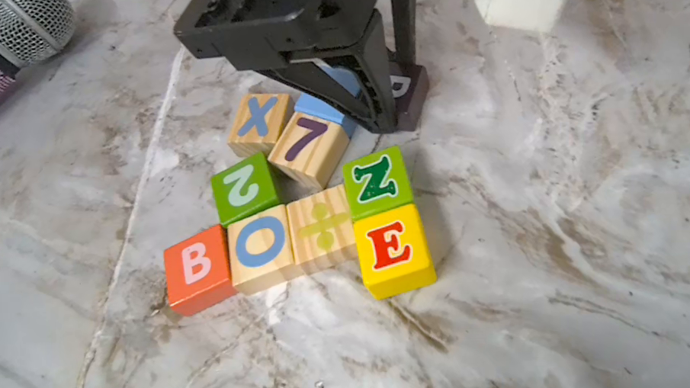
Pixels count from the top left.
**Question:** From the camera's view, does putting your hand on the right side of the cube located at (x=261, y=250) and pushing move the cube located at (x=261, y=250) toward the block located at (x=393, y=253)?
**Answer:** No.

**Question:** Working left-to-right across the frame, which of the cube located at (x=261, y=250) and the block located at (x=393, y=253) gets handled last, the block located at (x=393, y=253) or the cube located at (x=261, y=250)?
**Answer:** The block.

